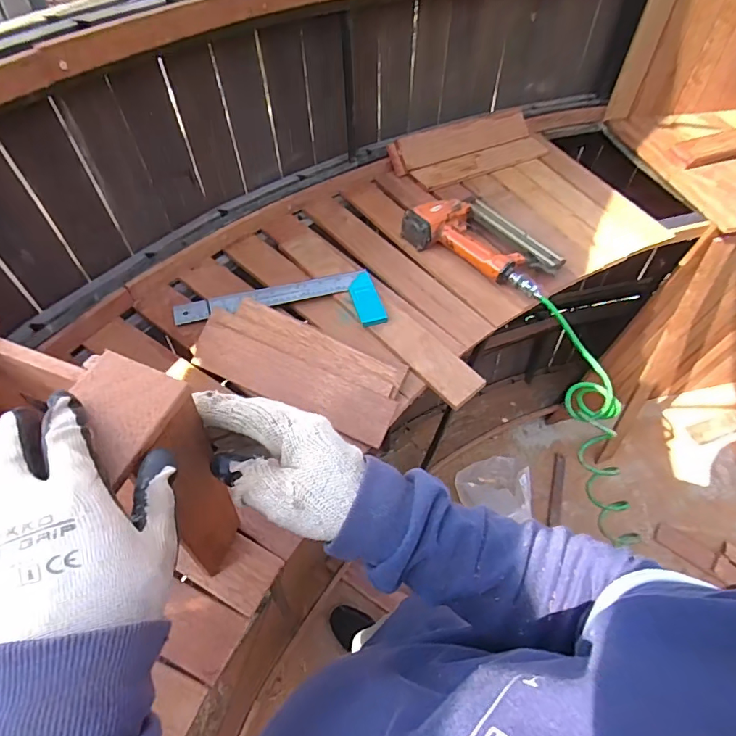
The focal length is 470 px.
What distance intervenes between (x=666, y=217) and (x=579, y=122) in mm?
348

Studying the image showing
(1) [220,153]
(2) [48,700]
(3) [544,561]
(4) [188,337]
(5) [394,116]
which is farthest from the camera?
(5) [394,116]

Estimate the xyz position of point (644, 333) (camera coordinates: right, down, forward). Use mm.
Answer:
(747, -91, 1283)

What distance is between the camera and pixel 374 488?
337 mm

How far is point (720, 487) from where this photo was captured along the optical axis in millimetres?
1587

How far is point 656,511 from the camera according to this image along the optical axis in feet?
5.058

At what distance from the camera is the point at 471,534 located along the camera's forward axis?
34.0 centimetres

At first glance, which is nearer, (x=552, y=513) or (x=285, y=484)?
(x=285, y=484)

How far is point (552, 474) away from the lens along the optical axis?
1.541m

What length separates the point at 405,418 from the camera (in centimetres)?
161.2

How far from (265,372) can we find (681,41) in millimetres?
1336

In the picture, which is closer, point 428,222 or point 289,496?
point 289,496

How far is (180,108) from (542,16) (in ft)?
2.810

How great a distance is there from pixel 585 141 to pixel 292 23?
35.88 inches

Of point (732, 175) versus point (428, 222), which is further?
point (732, 175)

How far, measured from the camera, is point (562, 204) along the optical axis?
3.170ft

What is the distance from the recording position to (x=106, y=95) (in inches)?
24.15

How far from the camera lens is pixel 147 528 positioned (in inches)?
9.24

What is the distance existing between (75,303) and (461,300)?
59.1cm

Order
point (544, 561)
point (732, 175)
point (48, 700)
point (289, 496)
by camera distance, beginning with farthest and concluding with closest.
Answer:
point (732, 175)
point (544, 561)
point (289, 496)
point (48, 700)

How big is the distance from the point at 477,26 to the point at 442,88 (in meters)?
0.127

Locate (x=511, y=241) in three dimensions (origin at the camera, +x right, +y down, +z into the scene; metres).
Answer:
(0.252, -0.222, 0.835)

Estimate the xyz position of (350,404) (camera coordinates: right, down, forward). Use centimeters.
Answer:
(-2.3, 4.8, 60.4)
